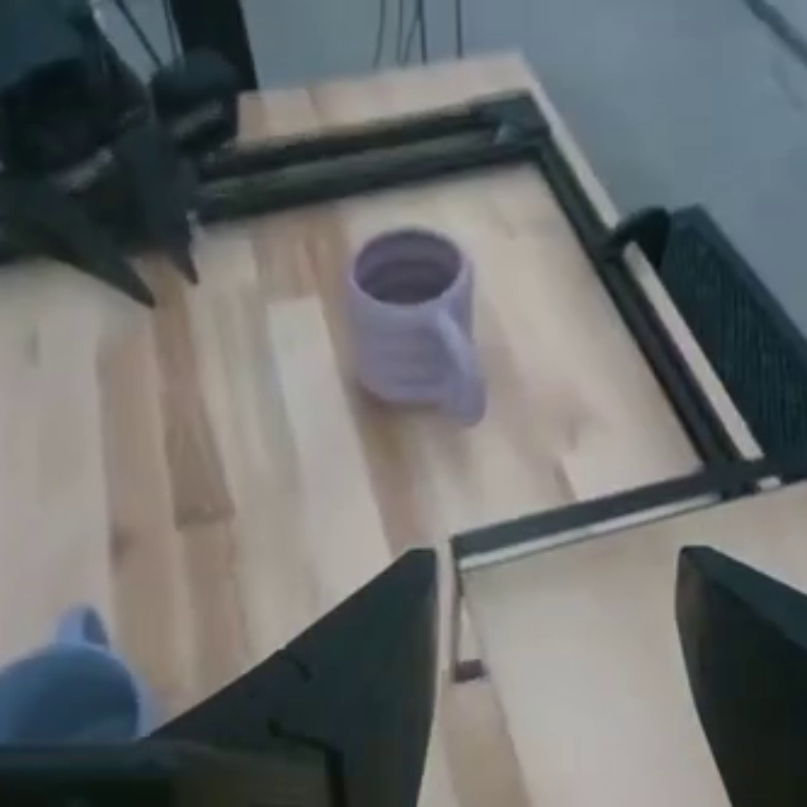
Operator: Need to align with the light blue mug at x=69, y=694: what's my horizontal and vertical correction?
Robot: 0.223 m left and 0.205 m down.
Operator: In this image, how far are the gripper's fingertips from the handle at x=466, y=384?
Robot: About 0.390 m.
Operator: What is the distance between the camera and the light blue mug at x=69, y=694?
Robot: About 0.399 m.
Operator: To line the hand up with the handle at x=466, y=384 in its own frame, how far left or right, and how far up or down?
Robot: 0.022 m left and 0.085 m down.
